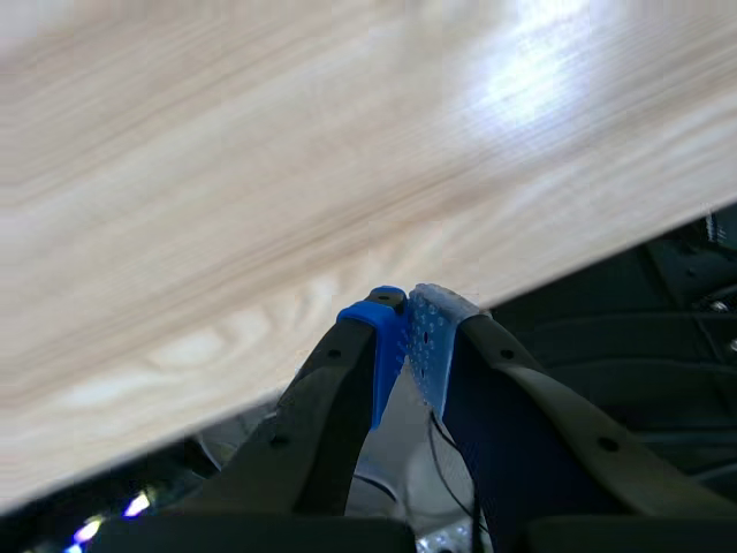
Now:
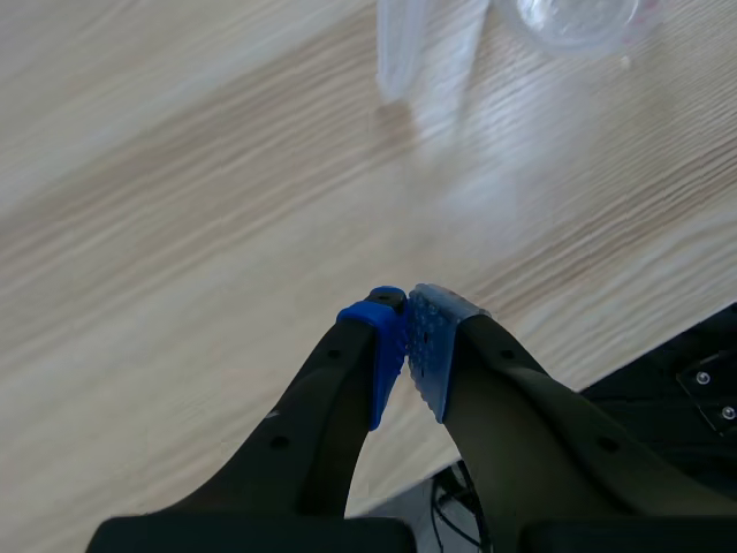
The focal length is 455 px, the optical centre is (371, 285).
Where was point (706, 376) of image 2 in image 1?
[723, 307]
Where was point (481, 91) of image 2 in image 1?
out of view
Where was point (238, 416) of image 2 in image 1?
[226, 268]
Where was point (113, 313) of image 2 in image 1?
[110, 161]
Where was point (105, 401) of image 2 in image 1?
[100, 246]
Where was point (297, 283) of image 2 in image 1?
[294, 140]
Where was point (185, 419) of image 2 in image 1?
[176, 269]
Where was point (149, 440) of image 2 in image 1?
[140, 286]
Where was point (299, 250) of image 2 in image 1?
[299, 106]
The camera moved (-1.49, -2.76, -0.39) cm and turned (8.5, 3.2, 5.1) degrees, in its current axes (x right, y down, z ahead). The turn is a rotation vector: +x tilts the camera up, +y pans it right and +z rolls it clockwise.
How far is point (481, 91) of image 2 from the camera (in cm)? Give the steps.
Same point in image 1: out of view, so can't triangulate
Depth: about 20.2 cm
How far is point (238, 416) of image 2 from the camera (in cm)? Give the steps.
Same point in image 1: (226, 268)
Lens distortion: small
Corrected for the turn = (226, 268) rotated by (-8.5, -3.2, -5.1) degrees = (198, 351)
Shift in y = 351 - 416 = -65 px
Pixels from centre = 351 - 285 = 66 px
Depth = (focal length * move down - pixels from centre * move ahead) / shift = (455 * (-2.76) - 66 * (-0.39)) / (-65) = (-1255.8 - (-25.74)) / (-65) = -1230.06 / (-65) = 18.9 cm
